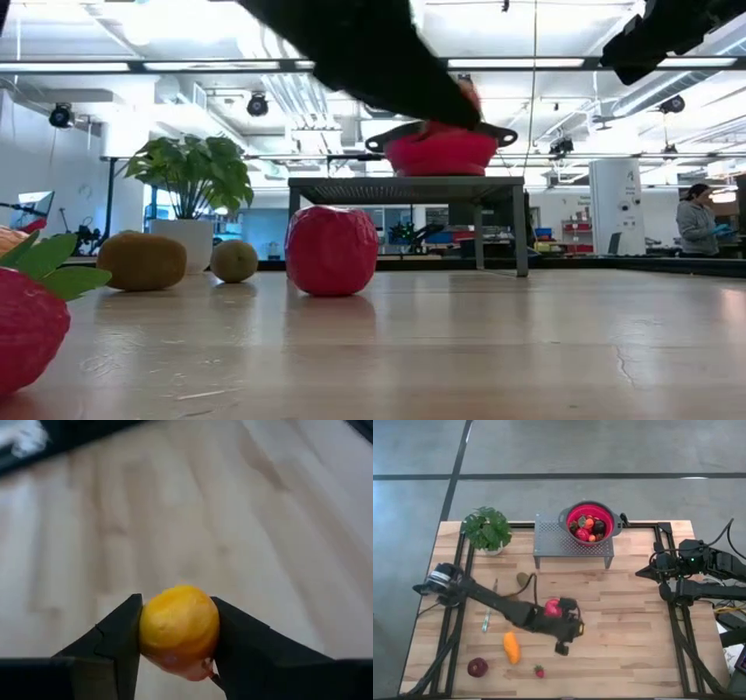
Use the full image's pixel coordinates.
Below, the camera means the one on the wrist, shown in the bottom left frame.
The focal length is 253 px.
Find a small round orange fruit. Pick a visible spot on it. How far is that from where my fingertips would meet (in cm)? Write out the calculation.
Where the fingertips would meet: at (175, 606), depth ≈ 11.0 cm
Small round orange fruit: at (180, 625), depth ≈ 7.9 cm
Forward = object depth - fingertip depth = 7.9 - 11.0 = -3.1 cm
Right of the fingertips ≈ -0.1 cm
Down from the fingertips ≈ 0.1 cm
Total distance = √(forward² + right² + down²) = √((-3.1)² + (-0.1)² + 0.1²) = 3.1 cm
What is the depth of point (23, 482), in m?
0.408
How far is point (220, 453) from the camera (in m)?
0.319
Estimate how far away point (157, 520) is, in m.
0.291
